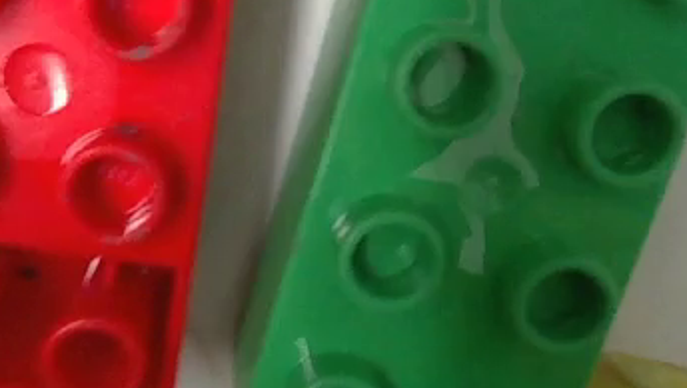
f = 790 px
[request] To set a sponge in the same half of the image as the green brick at pixel <504, 157>, should the robot put it in the left or right half?
[reply] right
[request] If the robot turned its wrist camera as little as possible so that the green brick at pixel <504, 157> ended up dead centre, would it turn right or left?
[reply] right
